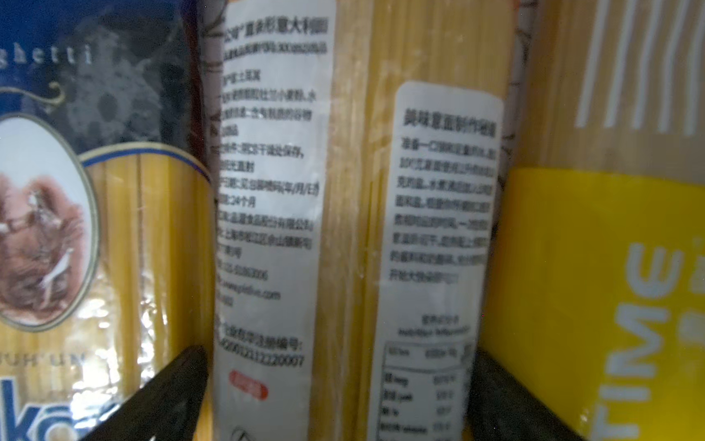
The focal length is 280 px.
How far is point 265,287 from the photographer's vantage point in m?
0.073

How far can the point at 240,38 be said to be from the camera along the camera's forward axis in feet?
0.229

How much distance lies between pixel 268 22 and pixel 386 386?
94 millimetres

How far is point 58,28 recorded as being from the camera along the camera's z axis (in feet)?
0.214

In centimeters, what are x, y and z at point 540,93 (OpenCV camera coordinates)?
(5.4, -3.5, 8.2)

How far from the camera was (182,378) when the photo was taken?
7.9 cm

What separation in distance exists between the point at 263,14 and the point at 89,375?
4.23 inches

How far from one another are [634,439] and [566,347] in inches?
1.07

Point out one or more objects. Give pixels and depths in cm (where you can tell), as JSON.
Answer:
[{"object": "ankara bag", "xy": [60, 220], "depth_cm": 7.2}, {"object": "red-and-clear bag", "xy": [351, 178]}]

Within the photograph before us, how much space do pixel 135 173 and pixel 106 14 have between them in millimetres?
40

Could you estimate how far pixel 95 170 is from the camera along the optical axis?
71 millimetres

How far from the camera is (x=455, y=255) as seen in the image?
0.253ft

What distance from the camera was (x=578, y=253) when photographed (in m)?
0.078

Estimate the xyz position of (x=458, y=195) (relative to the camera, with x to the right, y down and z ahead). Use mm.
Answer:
(28, -7, 76)

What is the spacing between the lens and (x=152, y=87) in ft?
0.240
